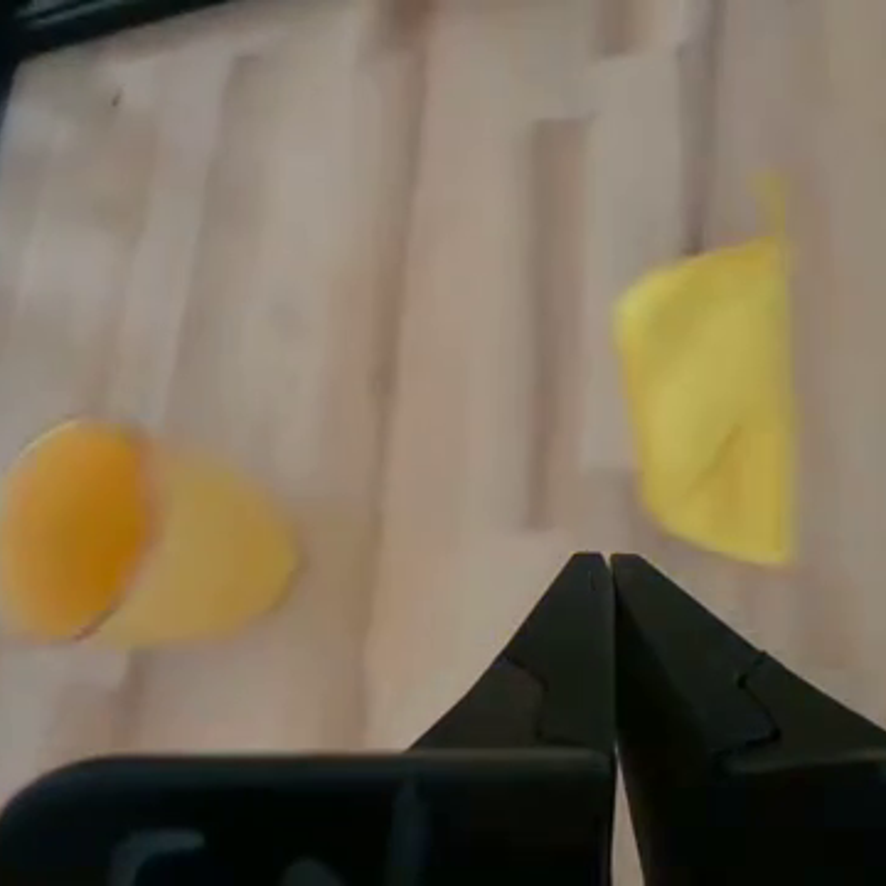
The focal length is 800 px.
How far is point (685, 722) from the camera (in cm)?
6.9
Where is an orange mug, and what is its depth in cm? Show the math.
Pixel: (146, 552)
Edges: (136, 645), (154, 441)
Span in the image = √((154 − 136)² + (645 − 441)²) = 205 px
True span ≈ 7.5 cm
Depth = focal length × true span / span in the image = 800 × 7.5 / 205 = 29.3 cm
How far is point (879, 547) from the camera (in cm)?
29.0
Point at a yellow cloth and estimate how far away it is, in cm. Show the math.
Pixel: (705, 311)
Edges: (699, 258), (712, 550)
Span in the image = √((712 − 699)² + (550 − 258)²) = 292 px
True span ≈ 12.0 cm
Depth = focal length × true span / span in the image = 800 × 12.0 / 292 = 32.9 cm
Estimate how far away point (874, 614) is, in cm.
28.5
